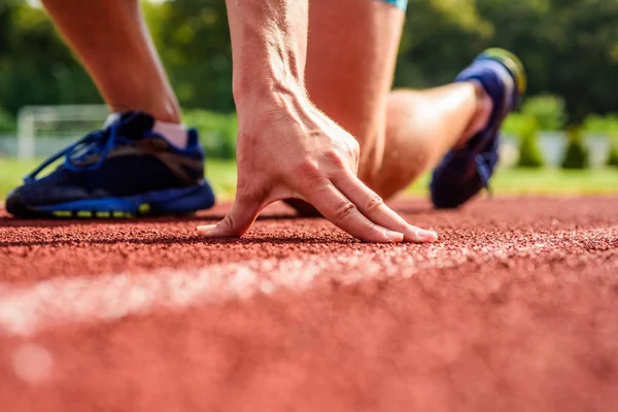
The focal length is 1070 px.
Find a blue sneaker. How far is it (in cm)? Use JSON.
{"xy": [117, 176], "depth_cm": 146.3}
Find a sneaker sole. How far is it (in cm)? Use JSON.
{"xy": [129, 205], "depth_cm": 146.0}
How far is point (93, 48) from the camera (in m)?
1.567
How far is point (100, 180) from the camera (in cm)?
145.1
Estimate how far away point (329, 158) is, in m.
1.103
